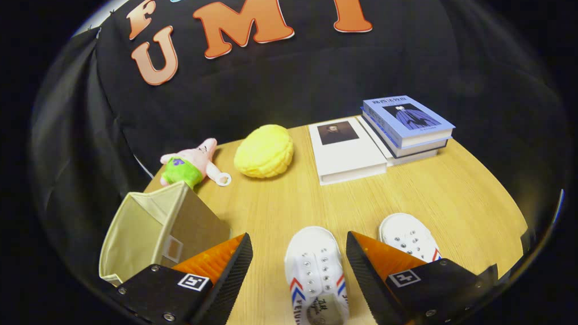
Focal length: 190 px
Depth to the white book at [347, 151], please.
roughly 0.461 metres
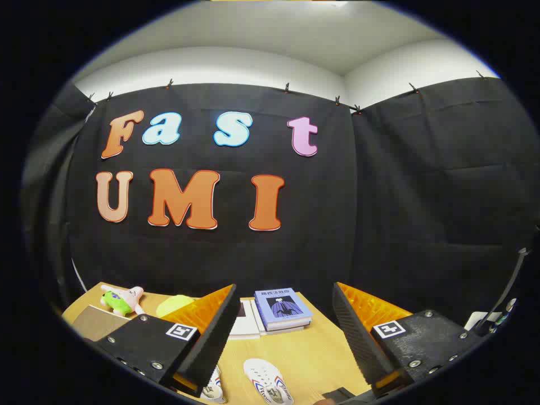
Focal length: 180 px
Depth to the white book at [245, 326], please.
roughly 0.509 metres
